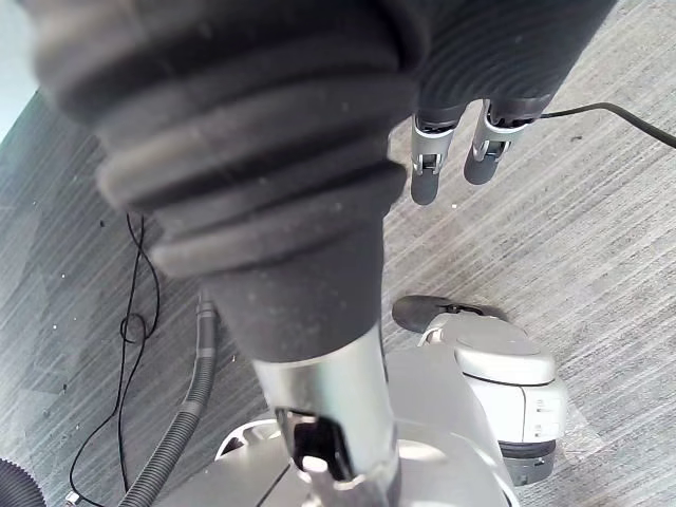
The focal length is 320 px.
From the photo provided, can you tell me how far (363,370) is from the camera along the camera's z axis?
7.6cm

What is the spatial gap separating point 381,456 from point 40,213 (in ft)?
4.638

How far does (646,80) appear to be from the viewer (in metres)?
0.507

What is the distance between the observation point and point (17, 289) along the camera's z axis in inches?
41.70

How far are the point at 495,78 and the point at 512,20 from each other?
18mm

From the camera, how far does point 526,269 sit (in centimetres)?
53.7

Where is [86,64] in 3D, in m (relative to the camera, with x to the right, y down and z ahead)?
(-0.034, -0.028, 0.044)

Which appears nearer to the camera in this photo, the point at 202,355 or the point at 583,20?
the point at 583,20

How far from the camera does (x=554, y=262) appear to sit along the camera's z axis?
52.7cm

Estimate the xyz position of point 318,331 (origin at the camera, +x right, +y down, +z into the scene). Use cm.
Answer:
(-0.2, 1.4, 6.8)

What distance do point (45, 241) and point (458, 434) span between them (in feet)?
4.370

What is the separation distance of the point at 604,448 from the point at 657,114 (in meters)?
0.535

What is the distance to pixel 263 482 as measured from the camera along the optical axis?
0.372 ft

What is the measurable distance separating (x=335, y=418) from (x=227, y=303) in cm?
3.8

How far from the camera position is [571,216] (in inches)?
20.66

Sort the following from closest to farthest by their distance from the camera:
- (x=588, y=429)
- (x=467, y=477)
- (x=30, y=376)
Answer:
(x=467, y=477), (x=588, y=429), (x=30, y=376)

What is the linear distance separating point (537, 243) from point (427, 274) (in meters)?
0.184

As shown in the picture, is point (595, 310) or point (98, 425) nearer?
point (595, 310)

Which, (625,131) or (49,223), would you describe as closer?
(625,131)

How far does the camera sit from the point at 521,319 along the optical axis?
533mm

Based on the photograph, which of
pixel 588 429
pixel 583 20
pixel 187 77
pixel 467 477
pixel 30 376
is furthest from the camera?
pixel 30 376

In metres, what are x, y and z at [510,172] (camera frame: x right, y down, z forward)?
(0.318, -0.166, 0.563)

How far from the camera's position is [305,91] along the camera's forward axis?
4.9 cm
